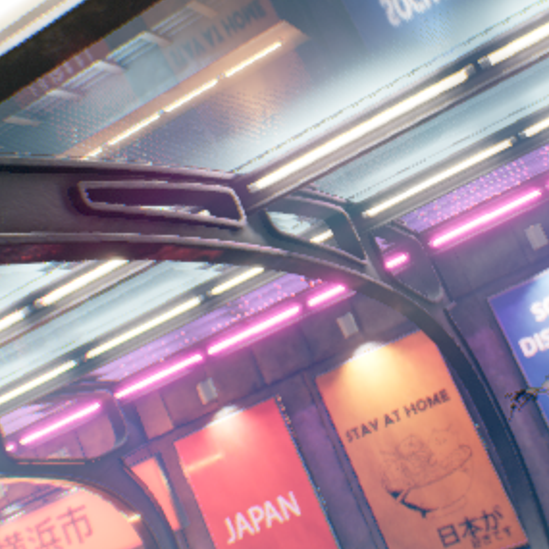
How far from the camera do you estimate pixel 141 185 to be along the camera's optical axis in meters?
4.51

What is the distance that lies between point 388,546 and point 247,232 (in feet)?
31.1

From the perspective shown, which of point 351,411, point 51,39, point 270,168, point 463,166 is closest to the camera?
point 51,39

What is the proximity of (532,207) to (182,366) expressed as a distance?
24.9 ft

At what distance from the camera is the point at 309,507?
13440 millimetres

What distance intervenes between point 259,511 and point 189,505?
1.73m

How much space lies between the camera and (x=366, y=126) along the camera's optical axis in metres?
5.11

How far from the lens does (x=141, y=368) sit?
1505 cm

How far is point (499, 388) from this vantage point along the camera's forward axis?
38.0 ft

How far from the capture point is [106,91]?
2049 cm

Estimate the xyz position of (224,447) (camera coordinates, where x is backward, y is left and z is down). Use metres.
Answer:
(-14.16, 0.88, 3.54)

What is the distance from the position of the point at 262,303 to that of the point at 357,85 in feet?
77.7

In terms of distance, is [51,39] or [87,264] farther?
[87,264]

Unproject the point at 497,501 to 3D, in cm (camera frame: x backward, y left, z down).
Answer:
(-1172, -427, 425)

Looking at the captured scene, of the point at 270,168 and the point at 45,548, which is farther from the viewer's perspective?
the point at 45,548

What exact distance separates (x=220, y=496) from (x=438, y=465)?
4790 mm

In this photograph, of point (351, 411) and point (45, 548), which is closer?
point (351, 411)

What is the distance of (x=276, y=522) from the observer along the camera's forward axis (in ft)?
45.3

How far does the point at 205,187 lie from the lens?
5.22 m

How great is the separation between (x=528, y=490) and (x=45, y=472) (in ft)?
26.5

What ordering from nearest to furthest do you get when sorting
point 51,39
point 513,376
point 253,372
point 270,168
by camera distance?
point 51,39 < point 270,168 < point 513,376 < point 253,372

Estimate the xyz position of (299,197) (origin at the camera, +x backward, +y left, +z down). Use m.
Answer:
(-6.85, -0.31, -0.87)

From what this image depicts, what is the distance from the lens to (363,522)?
43.0 ft
